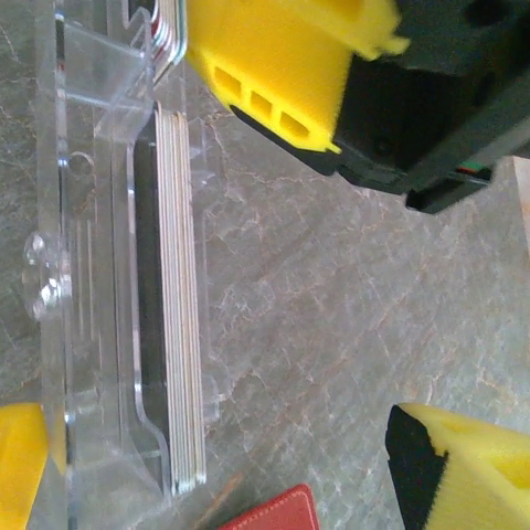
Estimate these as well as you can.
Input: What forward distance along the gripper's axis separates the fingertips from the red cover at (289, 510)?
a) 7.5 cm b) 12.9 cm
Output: a) 7.5 cm
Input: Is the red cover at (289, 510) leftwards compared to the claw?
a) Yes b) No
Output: b) No
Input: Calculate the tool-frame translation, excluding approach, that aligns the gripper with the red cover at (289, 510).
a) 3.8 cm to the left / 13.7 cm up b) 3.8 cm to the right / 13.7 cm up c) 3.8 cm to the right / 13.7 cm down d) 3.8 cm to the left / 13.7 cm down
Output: c) 3.8 cm to the right / 13.7 cm down
